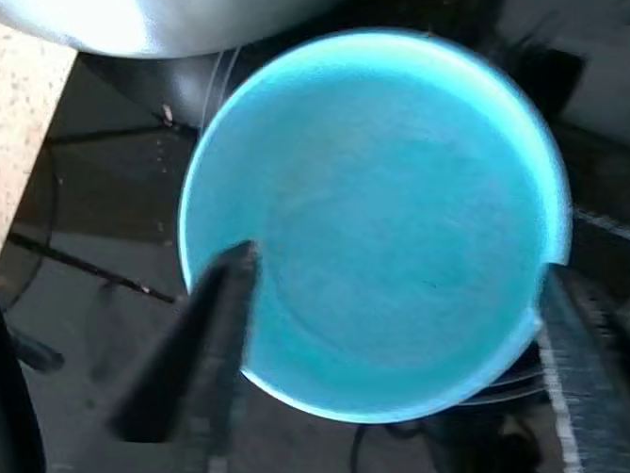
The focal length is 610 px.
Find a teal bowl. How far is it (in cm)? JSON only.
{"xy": [378, 166], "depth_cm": 20.4}
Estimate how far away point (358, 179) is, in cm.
20.5
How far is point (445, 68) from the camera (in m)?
0.178
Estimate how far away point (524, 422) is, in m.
0.222
